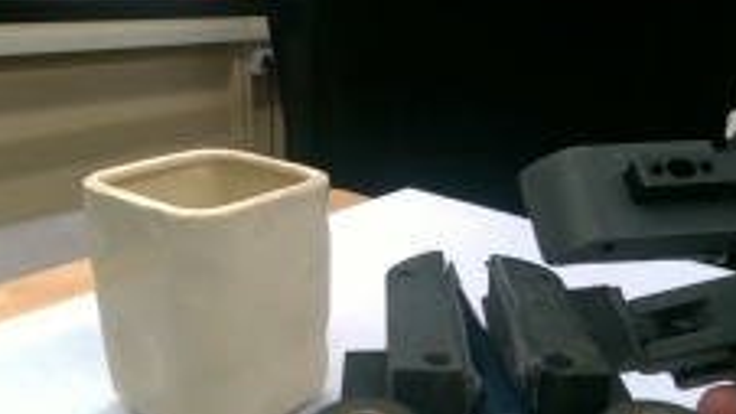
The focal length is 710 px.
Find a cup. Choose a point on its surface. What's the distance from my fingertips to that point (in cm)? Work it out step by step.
Where the fingertips would meet: pixel (460, 322), depth ≈ 11.2 cm
Cup: pixel (206, 223), depth ≈ 25.5 cm
Ahead = object depth − fingertip depth = 25.5 − 11.2 = 14.3 cm
Right of the fingertips ≈ -7.9 cm
Down from the fingertips ≈ -3.3 cm
Total distance = √(ahead² + right² + down²) = √(14.3² + (-7.9)² + (-3.3)²) = 16.7 cm
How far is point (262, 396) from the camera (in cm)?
30.2
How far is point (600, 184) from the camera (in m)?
0.142
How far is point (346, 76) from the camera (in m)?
1.469
